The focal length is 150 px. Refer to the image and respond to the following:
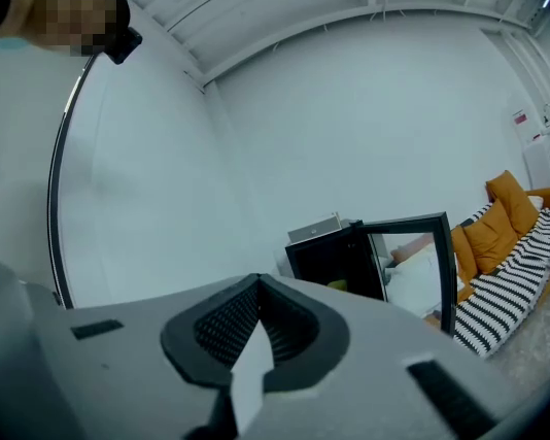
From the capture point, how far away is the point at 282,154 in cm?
107.2

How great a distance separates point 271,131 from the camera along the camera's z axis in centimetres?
108.5

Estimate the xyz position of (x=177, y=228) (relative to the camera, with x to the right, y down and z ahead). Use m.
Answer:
(-0.438, 0.046, 0.627)

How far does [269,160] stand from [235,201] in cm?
40.6

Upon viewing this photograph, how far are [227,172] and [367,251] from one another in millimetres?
1078

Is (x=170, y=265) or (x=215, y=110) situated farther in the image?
(x=215, y=110)

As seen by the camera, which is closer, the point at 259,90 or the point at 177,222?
the point at 177,222

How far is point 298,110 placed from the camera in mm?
1021

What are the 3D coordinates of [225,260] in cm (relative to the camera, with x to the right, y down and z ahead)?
(-28.3, 23.6, 86.2)

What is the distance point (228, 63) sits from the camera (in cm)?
103.6

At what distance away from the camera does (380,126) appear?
880mm

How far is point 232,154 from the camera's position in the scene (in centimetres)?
114.8

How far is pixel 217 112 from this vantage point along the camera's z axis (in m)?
1.173

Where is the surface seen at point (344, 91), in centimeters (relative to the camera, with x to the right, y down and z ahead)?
(56.4, -96.0, 91.6)

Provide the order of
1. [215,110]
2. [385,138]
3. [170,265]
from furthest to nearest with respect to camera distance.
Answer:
[215,110] > [385,138] > [170,265]

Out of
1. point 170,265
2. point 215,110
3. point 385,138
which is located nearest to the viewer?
point 170,265

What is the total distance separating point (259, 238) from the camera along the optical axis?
1.113 m

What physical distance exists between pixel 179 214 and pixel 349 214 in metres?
0.998

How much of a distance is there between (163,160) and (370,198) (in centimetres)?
124.7

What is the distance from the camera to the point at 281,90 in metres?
1.038

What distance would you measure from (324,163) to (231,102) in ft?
3.390

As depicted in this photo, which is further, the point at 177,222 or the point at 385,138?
the point at 385,138

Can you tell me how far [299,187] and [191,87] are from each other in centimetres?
143.5
